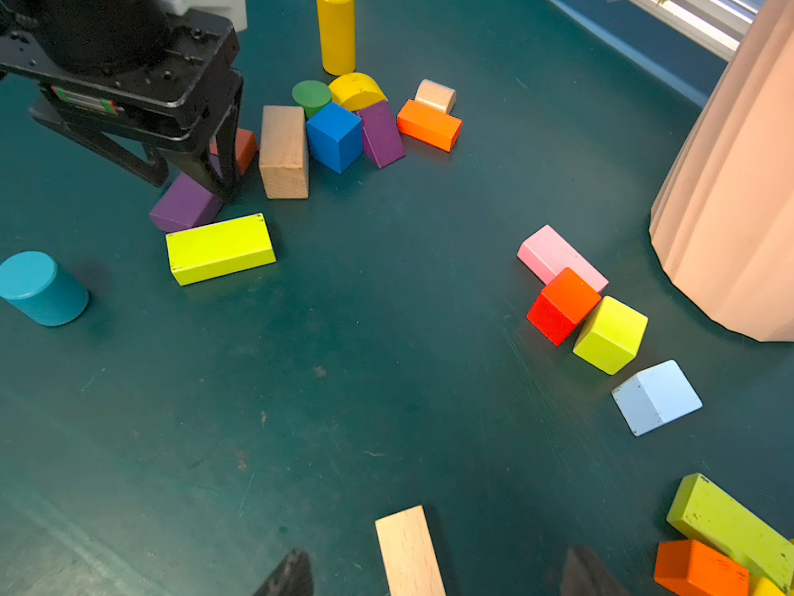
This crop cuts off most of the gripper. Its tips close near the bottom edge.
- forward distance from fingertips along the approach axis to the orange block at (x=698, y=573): 7.1 centimetres
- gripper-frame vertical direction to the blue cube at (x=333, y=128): up
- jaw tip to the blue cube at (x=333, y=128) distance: 29.8 centimetres
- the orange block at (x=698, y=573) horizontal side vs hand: right
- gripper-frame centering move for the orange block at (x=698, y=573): 13.1 centimetres right; 9.6 centimetres down
